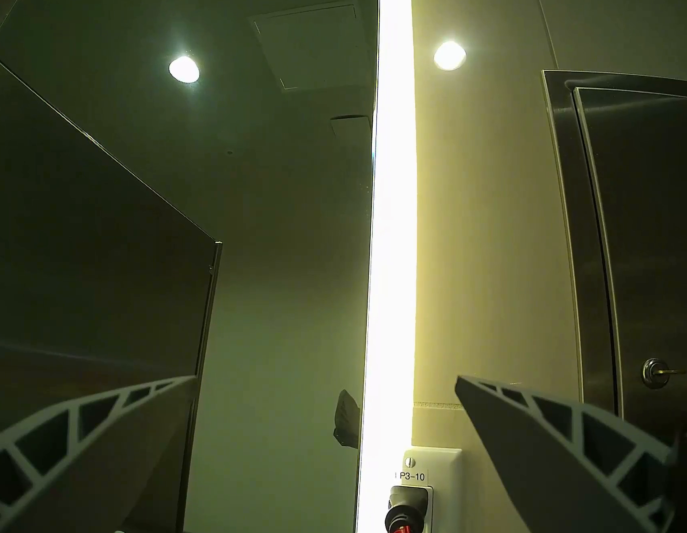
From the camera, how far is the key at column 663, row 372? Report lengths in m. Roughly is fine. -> ~0.25 meters.
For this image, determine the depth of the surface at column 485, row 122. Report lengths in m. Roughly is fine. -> ~0.35 meters.
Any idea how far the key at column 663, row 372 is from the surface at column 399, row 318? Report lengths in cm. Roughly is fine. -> ~19 centimeters.
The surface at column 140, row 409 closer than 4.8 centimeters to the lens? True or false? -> False.
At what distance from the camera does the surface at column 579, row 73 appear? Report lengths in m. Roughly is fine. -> ~0.35 meters.
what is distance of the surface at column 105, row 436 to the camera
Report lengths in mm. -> ~69 millimeters.
